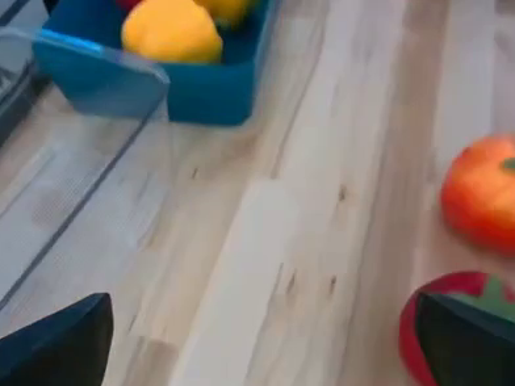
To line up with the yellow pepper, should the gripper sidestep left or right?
left
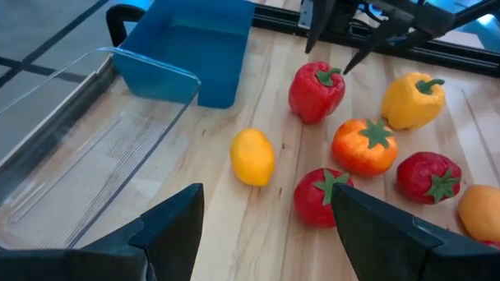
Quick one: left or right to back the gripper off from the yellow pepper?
left
